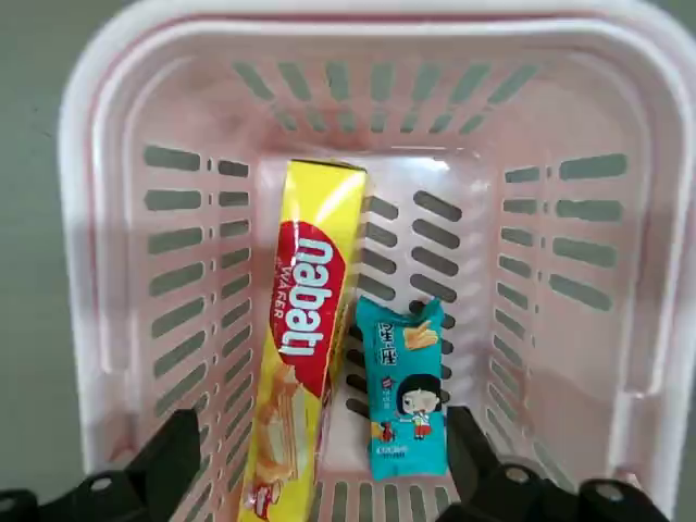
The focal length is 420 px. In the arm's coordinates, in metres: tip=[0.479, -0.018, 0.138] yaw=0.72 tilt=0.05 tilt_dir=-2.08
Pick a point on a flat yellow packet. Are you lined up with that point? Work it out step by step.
Flat yellow packet: at (300, 359)
Spot straight below the gripper: (338, 355)
Error right in the image ≈ -0.016 m
Error up in the image ≈ 0.005 m
Image right, in the arm's axes = (cos(yaw), sin(yaw)) = (cos(0.72), sin(0.72)) = (0.752, 0.659)
Image up, in the arm's axes = (-sin(yaw), cos(yaw)) = (-0.659, 0.752)
Move = error right × image right + error up × image up = -0.016 × (0.752, 0.659) + 0.005 × (-0.659, 0.752) = (-0.015, -0.007) m
Target = tip + move = (0.479, -0.018) + (-0.015, -0.007) = (0.464, -0.025) m
Length of the move = √((-0.015)² + (-0.007)²) = 0.017 m
Lined up (within 0.02 m)? 0.017 < 0.02, so yes
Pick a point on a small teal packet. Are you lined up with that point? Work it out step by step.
Small teal packet: at (405, 388)
Spot straight below the gripper: (338, 355)
Error right in the image ≈ 0.037 m
Error up in the image ≈ -0.037 m
Image right, in the arm's axes = (cos(yaw), sin(yaw)) = (cos(0.72), sin(0.72)) = (0.752, 0.659)
Image up, in the arm's axes = (-sin(yaw), cos(yaw)) = (-0.659, 0.752)
Move = error right × image right + error up × image up = 0.037 × (0.752, 0.659) + (-0.037) × (-0.659, 0.752) = (0.052, -0.003) m
Target = tip + move = (0.479, -0.018) + (0.052, -0.003) = (0.531, -0.021) m
Length of the move = √(0.052² + (-0.003)²) = 0.052 m
Lined up (within 0.02 m)? 0.052 ≥ 0.02, so no
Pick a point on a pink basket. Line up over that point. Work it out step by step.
Pink basket: at (98, 219)
Spot straight below the gripper: (338, 355)
Error right in the image ≈ -0.071 m
Error up in the image ≈ 0.071 m
Image right, in the arm's axes = (cos(yaw), sin(yaw)) = (cos(0.72), sin(0.72)) = (0.752, 0.659)
Image up, in the arm's axes = (-sin(yaw), cos(yaw)) = (-0.659, 0.752)
Move = error right × image right + error up × image up = -0.071 × (0.752, 0.659) + 0.071 × (-0.659, 0.752) = (-0.100, 0.007) m
Target = tip + move = (0.479, -0.018) + (-0.100, 0.007) = (0.379, -0.011) m
Length of the move = √((-0.100)² + 0.007²) = 0.100 m
Already lined up (within 0.02 m)? 0.100 ≥ 0.02, so no
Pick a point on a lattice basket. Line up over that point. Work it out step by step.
Lattice basket: at (129, 64)
Spot straight below the gripper: (338, 355)
Error right in the image ≈ -0.056 m
Error up in the image ≈ 0.118 m
Image right, in the arm's axes = (cos(yaw), sin(yaw)) = (cos(0.72), sin(0.72)) = (0.752, 0.659)
Image up, in the arm's axes = (-sin(yaw), cos(yaw)) = (-0.659, 0.752)
Move = error right × image right + error up × image up = -0.056 × (0.752, 0.659) + 0.118 × (-0.659, 0.752) = (-0.120, 0.052) m
Target = tip + move = (0.479, -0.018) + (-0.120, 0.052) = (0.359, 0.034) m
Length of the move = √((-0.120)² + 0.052²) = 0.131 m
Already lined up (within 0.02 m)? 0.131 ≥ 0.02, so no
